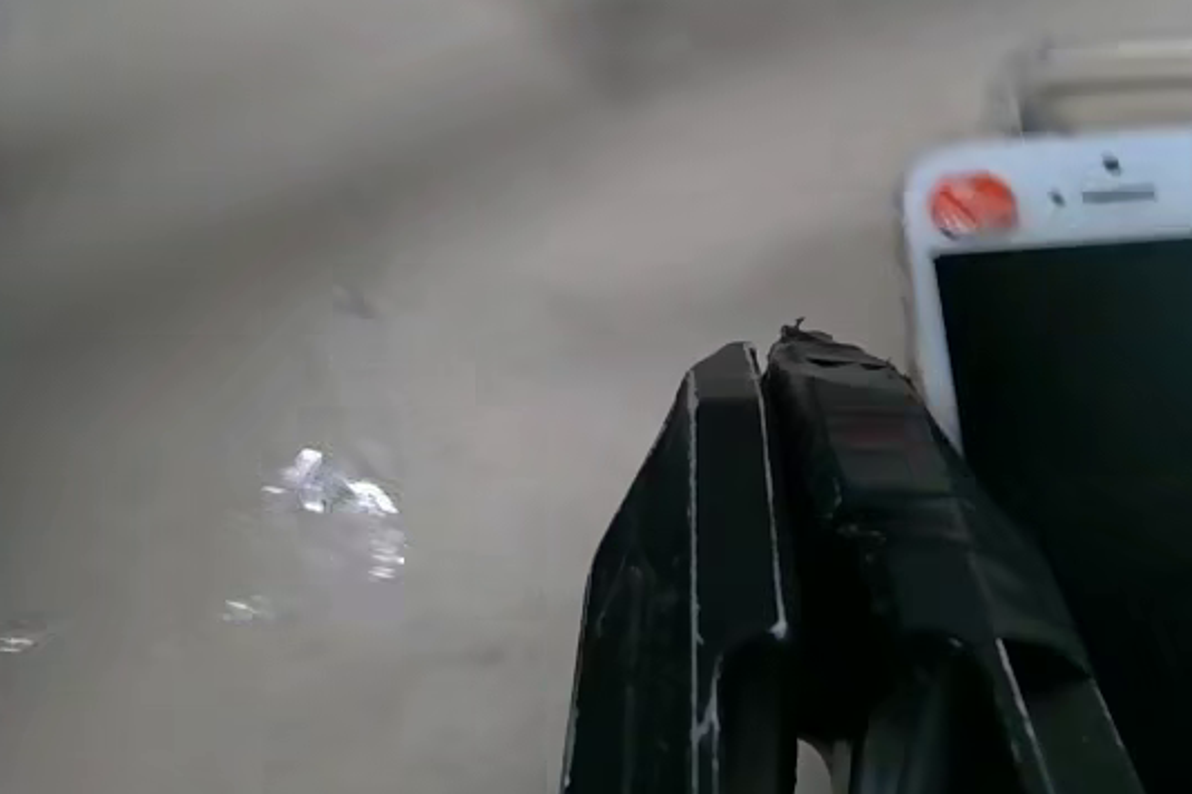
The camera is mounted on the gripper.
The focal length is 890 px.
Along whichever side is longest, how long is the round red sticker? 1.2 centimetres
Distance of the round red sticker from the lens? 12.0 centimetres
